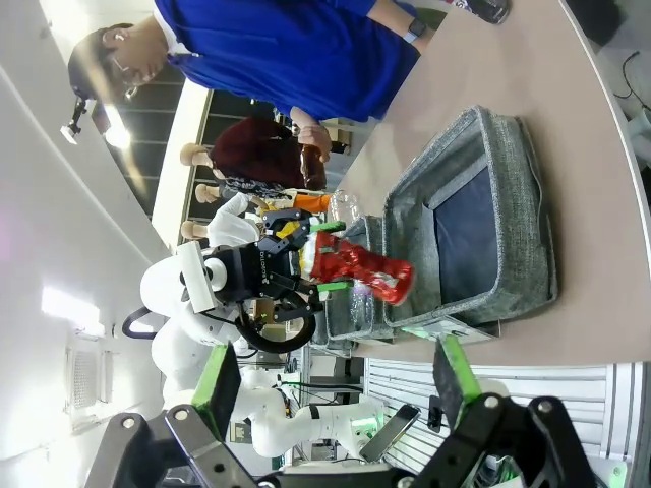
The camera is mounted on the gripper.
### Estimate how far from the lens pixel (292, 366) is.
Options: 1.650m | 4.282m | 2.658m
2.658m

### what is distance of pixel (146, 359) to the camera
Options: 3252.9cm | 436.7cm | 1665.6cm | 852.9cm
436.7cm

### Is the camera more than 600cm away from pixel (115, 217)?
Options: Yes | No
No

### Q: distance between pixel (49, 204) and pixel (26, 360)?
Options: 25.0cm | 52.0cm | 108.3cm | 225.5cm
108.3cm

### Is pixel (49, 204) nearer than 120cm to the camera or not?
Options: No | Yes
No

